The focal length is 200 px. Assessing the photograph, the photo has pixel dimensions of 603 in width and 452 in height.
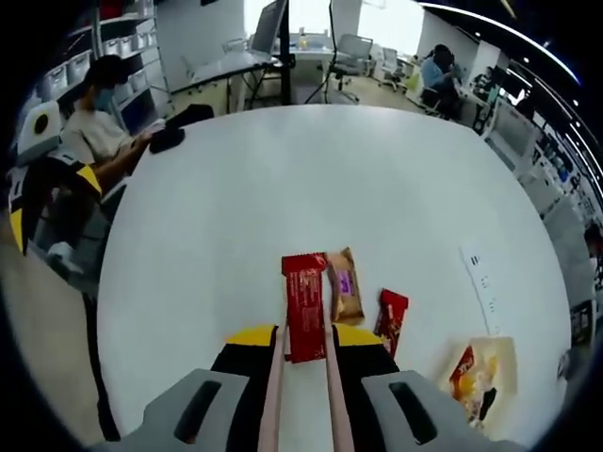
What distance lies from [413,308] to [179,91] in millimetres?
4804

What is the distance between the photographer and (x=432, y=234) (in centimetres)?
25.1

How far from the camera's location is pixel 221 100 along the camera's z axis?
2226 mm

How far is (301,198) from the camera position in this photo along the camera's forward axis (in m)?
0.273

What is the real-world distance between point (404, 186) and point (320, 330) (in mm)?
273

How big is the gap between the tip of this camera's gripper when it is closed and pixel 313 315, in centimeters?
0.8

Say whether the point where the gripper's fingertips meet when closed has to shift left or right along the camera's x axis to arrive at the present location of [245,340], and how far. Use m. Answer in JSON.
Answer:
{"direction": "left", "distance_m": 0.039}

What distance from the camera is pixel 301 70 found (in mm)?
1775

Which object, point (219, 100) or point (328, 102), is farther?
point (219, 100)

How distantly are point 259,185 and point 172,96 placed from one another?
4.474m

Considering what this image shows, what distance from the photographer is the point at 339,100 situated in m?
2.018

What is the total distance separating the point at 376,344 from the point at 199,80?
658 mm

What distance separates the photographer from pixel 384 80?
292.7 cm

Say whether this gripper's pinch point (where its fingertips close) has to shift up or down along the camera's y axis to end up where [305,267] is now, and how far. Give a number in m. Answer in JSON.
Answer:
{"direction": "up", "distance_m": 0.028}

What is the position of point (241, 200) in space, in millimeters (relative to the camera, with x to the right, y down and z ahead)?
(-89, -46, 268)

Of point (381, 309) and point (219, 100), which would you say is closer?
point (381, 309)

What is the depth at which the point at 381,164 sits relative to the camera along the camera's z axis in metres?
0.326

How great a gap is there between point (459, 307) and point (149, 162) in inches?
24.55

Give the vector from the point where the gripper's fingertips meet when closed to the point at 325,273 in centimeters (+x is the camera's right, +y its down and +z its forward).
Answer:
(1.2, -1.0, 9.0)

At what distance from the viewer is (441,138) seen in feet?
1.400

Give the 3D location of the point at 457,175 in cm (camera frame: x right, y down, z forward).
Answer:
(34.3, -12.9, 33.8)

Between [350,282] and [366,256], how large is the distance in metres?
0.051

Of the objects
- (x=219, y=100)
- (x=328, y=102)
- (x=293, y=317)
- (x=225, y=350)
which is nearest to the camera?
(x=225, y=350)

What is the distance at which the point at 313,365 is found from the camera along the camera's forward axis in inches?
6.50

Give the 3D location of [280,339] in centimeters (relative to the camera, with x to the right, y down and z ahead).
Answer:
(-1.2, 5.1, 8.6)

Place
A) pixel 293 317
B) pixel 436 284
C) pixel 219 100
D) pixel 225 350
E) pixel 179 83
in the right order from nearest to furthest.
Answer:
pixel 225 350
pixel 293 317
pixel 436 284
pixel 219 100
pixel 179 83

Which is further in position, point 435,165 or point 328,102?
point 328,102
